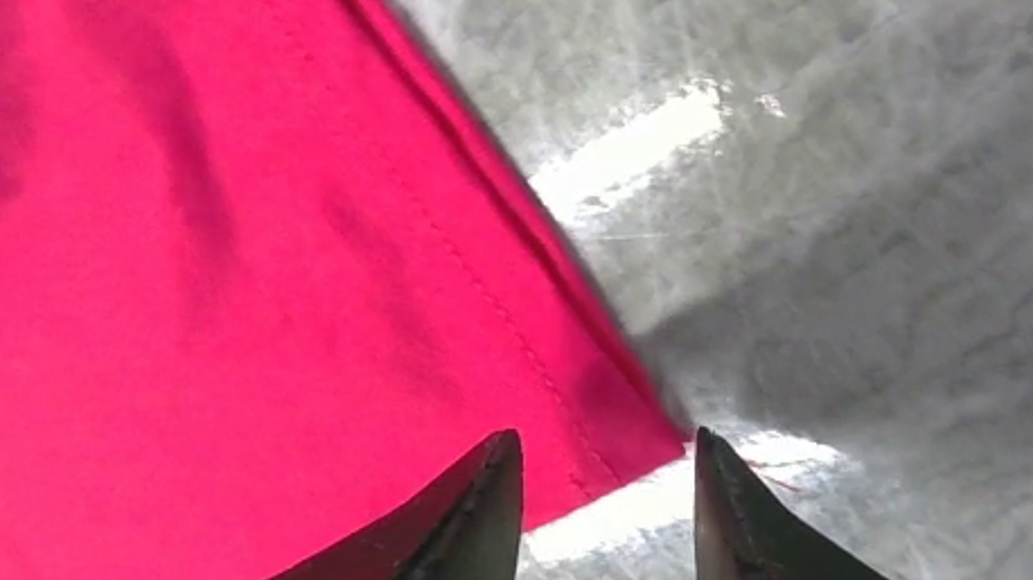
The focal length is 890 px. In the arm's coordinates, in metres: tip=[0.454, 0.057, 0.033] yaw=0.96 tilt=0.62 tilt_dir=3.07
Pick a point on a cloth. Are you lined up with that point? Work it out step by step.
Cloth: pixel (228, 274)
Spot straight below the gripper: (642, 414)
Error right in the image ≈ -0.090 m
Error up in the image ≈ 0.020 m
Image right, in the arm's axes = (cos(yaw), sin(yaw)) = (cos(0.96), sin(0.96)) = (0.574, 0.819)
Image up, in the arm's axes = (-sin(yaw), cos(yaw)) = (-0.819, 0.574)
Move = error right × image right + error up × image up = -0.090 × (0.574, 0.819) + 0.020 × (-0.819, 0.574) = (-0.068, -0.062) m
Goal = tip + move = (0.454, 0.057) + (-0.068, -0.062) = (0.386, -0.005) m
Distance to move = √((-0.068)² + (-0.062)²) = 0.092 m
Lined up (within 0.02 m)? 0.092 ≥ 0.02, so no
